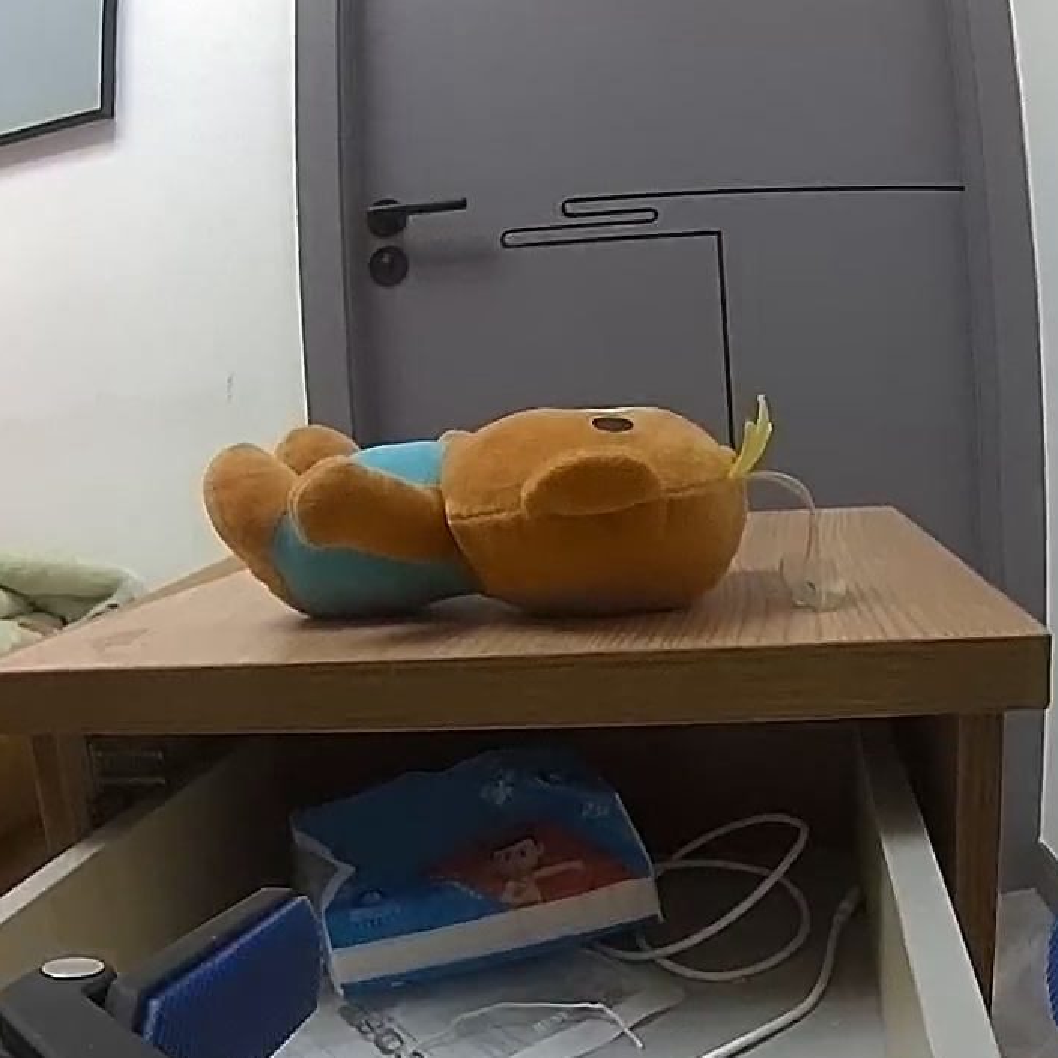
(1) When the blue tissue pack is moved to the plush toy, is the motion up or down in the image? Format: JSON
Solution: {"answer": "up"}
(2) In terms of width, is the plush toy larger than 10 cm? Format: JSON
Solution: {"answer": false}
